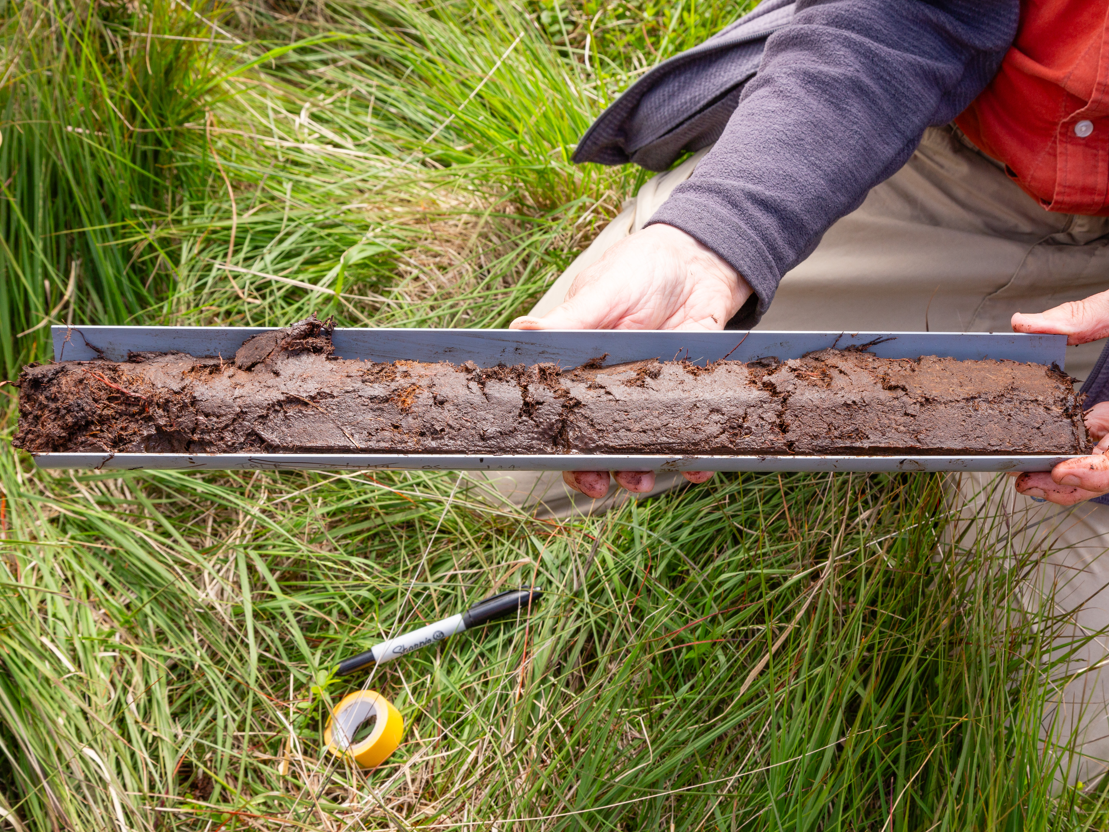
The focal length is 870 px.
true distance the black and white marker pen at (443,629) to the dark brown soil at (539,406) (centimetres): 18.9
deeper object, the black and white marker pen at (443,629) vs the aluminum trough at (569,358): black and white marker pen
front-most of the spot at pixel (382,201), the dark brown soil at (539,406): dark brown soil at (539,406)
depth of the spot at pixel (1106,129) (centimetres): 43.7
